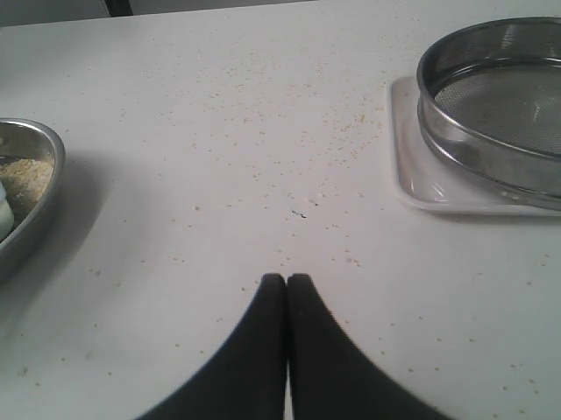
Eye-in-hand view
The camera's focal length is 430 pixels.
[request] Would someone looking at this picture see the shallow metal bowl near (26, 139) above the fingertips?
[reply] yes
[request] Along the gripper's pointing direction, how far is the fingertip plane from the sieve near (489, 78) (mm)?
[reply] roughly 320 millimeters
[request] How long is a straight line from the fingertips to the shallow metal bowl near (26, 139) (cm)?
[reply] roughly 36.6 centimeters
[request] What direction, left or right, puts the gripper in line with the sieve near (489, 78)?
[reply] right
